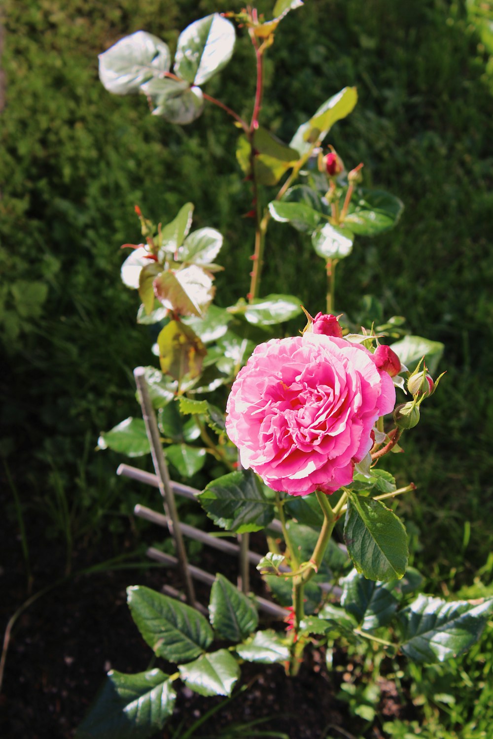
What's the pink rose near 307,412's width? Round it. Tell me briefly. The pink rose near 307,412 has a width of 3 inches.
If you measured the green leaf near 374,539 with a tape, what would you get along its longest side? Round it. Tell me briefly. The estimated length of the green leaf near 374,539 is 2 inches.
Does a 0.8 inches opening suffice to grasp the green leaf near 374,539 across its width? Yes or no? no
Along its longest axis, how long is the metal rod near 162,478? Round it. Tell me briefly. Lengthwise, the metal rod near 162,478 comes in at around 7 inches.
